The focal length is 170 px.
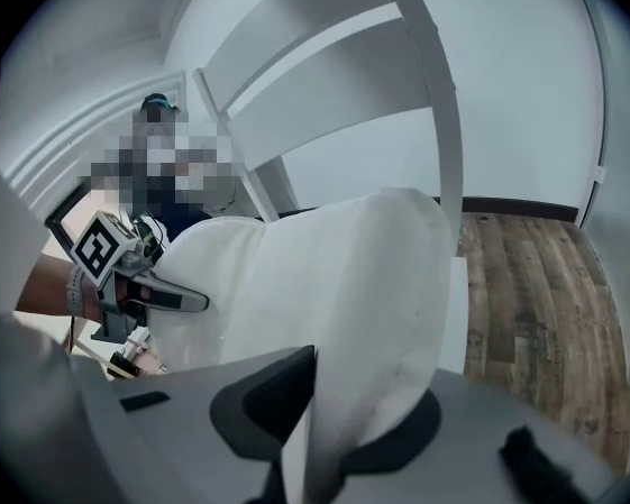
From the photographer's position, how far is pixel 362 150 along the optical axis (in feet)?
3.319

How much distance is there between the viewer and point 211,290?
21.6cm

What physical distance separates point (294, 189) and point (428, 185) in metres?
1.145

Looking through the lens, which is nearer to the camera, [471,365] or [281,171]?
[471,365]

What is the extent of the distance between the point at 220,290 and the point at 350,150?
1.178 m

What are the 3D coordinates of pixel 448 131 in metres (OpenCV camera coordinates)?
(0.125, -0.119, 0.117)

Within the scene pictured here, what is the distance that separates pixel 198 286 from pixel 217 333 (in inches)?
2.84

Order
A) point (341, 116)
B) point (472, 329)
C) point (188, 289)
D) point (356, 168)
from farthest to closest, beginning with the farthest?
point (356, 168), point (472, 329), point (188, 289), point (341, 116)

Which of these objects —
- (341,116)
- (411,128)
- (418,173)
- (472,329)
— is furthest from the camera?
(418,173)

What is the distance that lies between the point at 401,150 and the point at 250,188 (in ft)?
3.177

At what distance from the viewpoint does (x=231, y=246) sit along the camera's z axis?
22.3cm

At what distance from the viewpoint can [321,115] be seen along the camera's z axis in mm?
190

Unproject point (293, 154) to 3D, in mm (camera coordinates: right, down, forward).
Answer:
(-183, -810, 1309)

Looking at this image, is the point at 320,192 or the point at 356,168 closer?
the point at 356,168

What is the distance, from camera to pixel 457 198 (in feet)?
0.489

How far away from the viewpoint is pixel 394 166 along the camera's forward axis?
96.7 centimetres

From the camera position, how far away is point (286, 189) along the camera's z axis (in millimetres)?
1642

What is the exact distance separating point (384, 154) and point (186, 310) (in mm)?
1193

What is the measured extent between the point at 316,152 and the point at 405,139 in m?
0.647

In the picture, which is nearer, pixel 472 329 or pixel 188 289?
pixel 188 289

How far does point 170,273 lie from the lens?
200 mm

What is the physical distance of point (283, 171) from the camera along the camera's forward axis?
149.7cm

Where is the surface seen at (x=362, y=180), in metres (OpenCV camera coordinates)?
(0.338, -0.530, 1.166)
